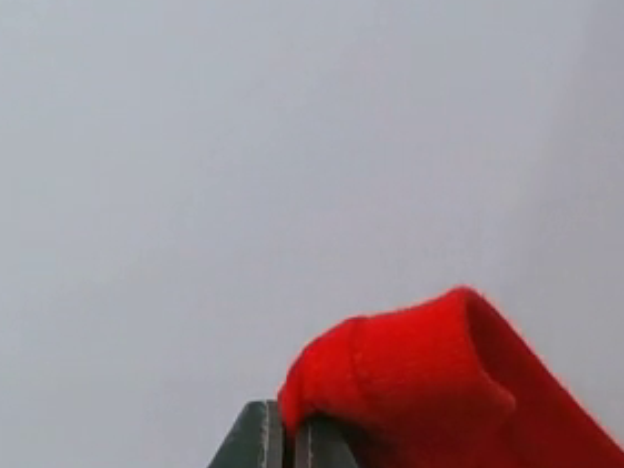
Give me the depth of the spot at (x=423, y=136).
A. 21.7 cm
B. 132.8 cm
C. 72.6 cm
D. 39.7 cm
D
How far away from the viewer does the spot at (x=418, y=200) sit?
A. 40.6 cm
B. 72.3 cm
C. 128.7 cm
A
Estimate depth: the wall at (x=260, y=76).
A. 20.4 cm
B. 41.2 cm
B
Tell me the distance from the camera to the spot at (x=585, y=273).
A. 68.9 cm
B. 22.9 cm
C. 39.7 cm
C
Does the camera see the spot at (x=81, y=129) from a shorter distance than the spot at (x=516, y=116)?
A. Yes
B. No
B
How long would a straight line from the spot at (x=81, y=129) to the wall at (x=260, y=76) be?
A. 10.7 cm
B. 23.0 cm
A
